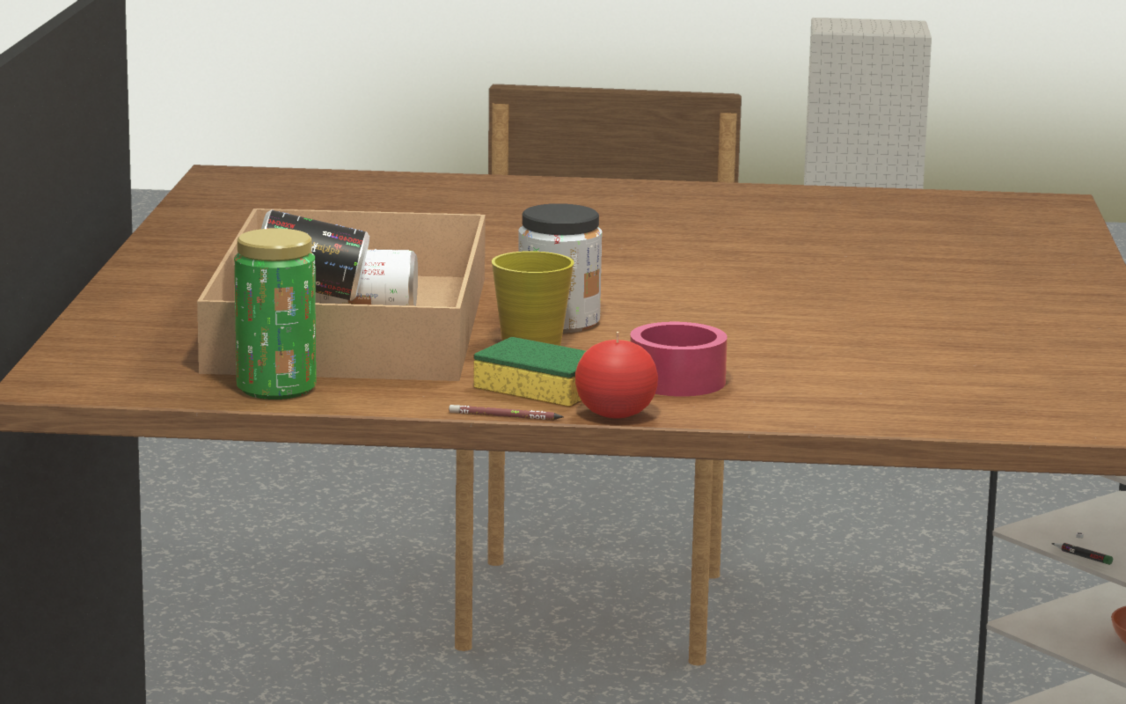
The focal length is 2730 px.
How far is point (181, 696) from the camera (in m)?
4.236
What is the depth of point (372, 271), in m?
2.897
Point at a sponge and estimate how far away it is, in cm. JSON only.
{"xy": [529, 370], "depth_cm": 265.3}
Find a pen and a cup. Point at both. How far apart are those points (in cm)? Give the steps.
Pen: at (504, 412), depth ≈ 260.4 cm
Cup: at (532, 294), depth ≈ 276.6 cm
Offset across the image ≈ 11.8 cm
Depth offset = 276.6 − 260.4 = 16.2 cm
Total distance = √(offset across the image² + depth offset²) = √(11.8² + 16.2²) = 20.0 cm
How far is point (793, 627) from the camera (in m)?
4.542
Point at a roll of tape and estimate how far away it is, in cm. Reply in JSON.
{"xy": [684, 356], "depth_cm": 266.7}
